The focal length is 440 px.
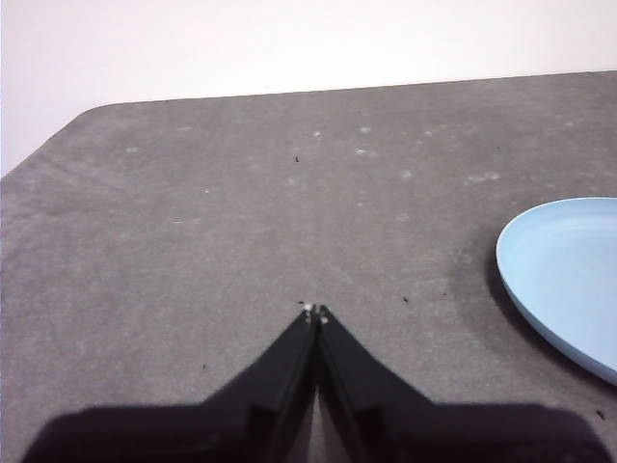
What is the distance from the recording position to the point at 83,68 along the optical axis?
707 mm

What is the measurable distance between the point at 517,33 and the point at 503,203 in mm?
457

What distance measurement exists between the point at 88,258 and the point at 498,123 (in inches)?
19.99

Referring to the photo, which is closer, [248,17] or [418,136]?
[418,136]

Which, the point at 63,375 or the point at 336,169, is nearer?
the point at 63,375

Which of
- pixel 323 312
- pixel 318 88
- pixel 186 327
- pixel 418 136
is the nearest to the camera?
pixel 323 312

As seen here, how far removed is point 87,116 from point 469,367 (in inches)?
26.67

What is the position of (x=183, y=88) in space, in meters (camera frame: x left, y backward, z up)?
(0.221, -0.734, 0.241)

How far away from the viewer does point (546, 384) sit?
0.795ft

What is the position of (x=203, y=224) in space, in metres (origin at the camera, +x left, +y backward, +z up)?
(0.103, -0.403, 0.007)

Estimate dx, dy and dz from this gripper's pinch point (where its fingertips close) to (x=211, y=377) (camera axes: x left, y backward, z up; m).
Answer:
(0.061, -0.124, -0.058)

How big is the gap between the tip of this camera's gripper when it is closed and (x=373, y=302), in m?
0.178

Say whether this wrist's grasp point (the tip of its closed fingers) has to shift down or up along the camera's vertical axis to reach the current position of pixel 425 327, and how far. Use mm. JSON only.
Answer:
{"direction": "down", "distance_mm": 35}

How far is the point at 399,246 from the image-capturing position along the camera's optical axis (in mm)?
359

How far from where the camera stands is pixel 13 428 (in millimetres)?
235

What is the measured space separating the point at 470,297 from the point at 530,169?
0.753 feet

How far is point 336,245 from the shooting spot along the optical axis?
0.364 metres

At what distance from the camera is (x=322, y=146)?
1.788 feet

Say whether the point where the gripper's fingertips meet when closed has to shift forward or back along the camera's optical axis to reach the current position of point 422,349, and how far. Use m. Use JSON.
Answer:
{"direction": "forward", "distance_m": 0.135}

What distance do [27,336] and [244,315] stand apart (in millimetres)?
144

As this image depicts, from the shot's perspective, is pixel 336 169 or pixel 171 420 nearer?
pixel 171 420

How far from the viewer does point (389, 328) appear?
0.283 m

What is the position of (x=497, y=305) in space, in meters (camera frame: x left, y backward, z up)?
(-0.123, -0.297, -0.049)

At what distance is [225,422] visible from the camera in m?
0.055

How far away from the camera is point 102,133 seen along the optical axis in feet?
2.040

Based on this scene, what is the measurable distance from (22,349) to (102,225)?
0.495ft

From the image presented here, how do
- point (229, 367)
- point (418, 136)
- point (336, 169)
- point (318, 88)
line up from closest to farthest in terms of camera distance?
1. point (229, 367)
2. point (336, 169)
3. point (418, 136)
4. point (318, 88)
